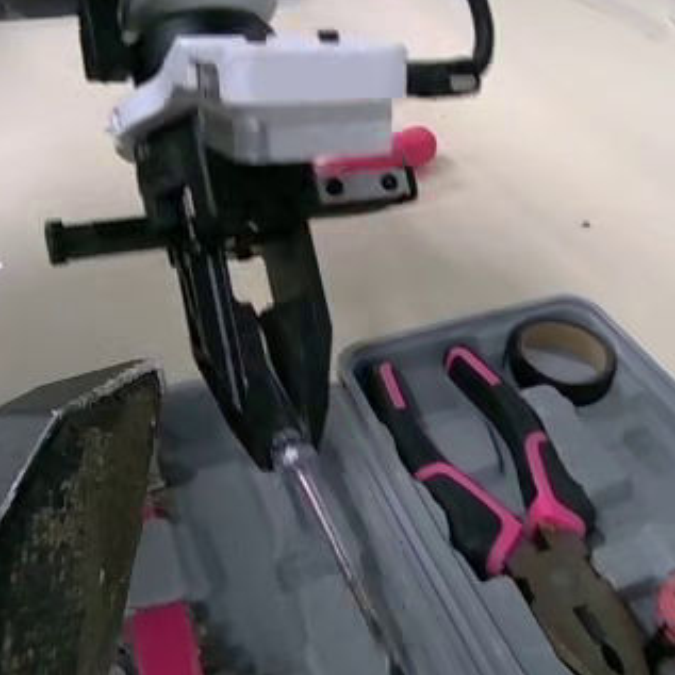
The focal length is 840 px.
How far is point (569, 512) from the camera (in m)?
0.262
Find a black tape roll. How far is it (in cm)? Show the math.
Location: (565, 356)
Opposite edges: (507, 340), (612, 376)
Size in pixels = √((612 - 507)² + (376 - 340)²) = 111 px
Physical size ≈ 4.2 cm
Distance = focal length · physical size / size in pixels = 840 · 4.2 / 111 = 31.8 cm
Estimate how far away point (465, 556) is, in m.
0.255
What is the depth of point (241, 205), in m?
0.234
